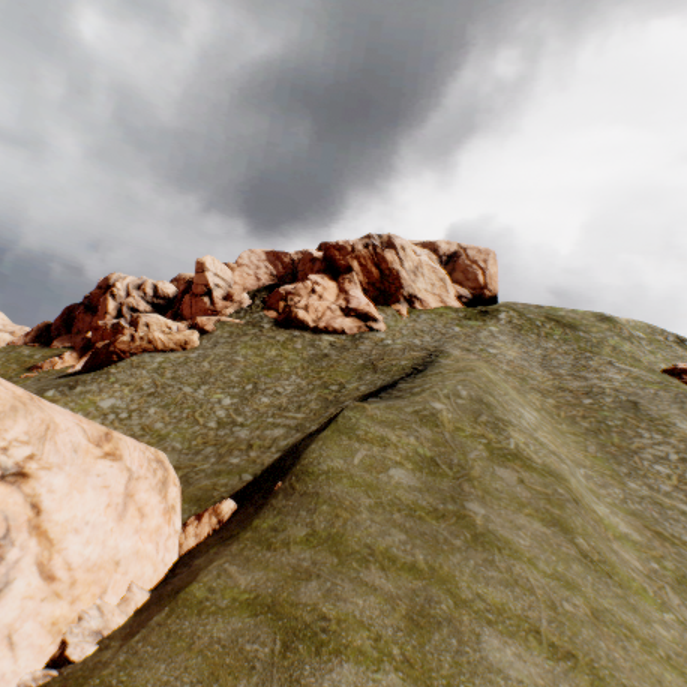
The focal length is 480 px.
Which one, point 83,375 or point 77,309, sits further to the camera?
point 77,309

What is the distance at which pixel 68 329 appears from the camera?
64755mm

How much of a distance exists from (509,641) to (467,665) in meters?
1.57

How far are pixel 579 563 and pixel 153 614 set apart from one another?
41.9 feet

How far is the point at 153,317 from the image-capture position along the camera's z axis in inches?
2166

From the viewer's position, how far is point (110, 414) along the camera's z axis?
110ft

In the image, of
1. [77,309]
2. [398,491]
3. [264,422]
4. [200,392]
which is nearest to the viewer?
[398,491]

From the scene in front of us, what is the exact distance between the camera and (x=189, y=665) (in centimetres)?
970

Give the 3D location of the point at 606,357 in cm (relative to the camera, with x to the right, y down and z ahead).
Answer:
(2659, 125, 5269)

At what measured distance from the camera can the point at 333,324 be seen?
5429cm

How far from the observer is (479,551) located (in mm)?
14806

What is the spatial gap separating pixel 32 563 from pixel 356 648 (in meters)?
7.42

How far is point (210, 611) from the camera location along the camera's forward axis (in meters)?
11.3

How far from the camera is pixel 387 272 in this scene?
207ft

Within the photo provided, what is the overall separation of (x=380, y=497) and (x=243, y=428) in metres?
17.6

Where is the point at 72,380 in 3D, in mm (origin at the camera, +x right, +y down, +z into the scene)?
(-22627, 3057, 38050)

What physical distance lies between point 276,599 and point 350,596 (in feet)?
5.71

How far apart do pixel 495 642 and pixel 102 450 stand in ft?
37.4

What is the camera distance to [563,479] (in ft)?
69.5

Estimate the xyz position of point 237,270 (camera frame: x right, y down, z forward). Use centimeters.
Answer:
(-1547, -1057, 6744)

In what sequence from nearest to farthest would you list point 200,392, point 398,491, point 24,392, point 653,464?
point 24,392, point 398,491, point 653,464, point 200,392

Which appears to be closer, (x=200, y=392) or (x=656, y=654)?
(x=656, y=654)

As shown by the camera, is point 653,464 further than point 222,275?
No
